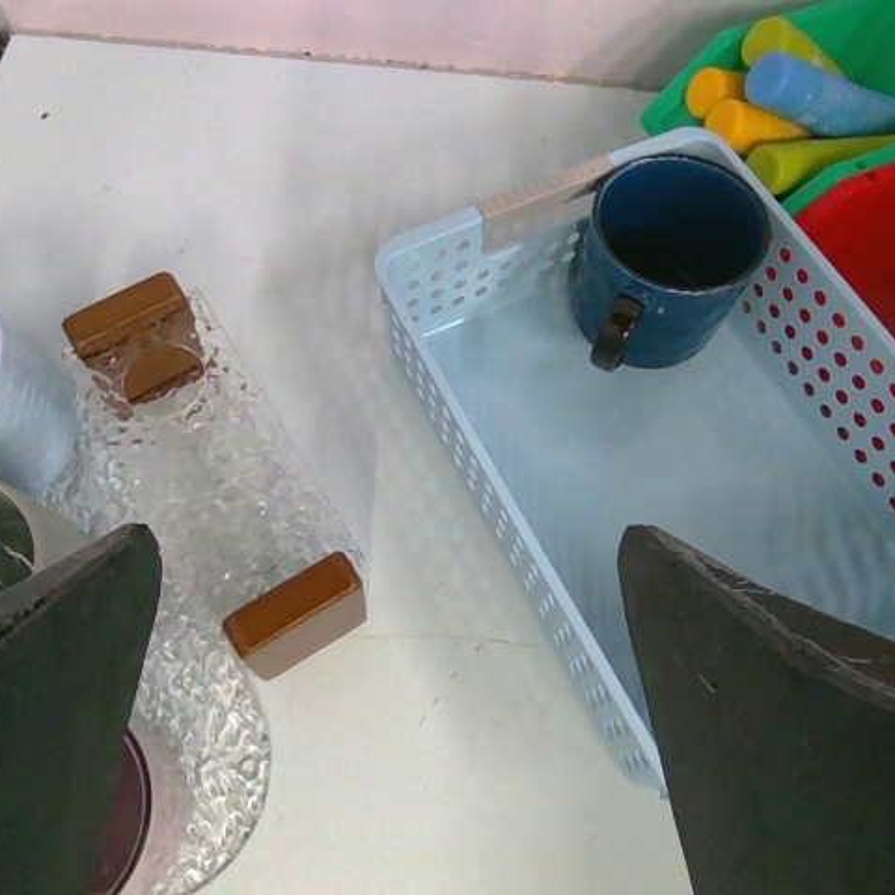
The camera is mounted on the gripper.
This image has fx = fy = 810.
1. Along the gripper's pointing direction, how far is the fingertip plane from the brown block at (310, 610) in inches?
Approx. 3.3 inches.
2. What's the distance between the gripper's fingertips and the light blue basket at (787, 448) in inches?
Approx. 14.6 inches.
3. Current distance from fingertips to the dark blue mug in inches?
Approx. 15.1 inches.
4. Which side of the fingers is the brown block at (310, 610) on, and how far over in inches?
Left 1.3 inches.
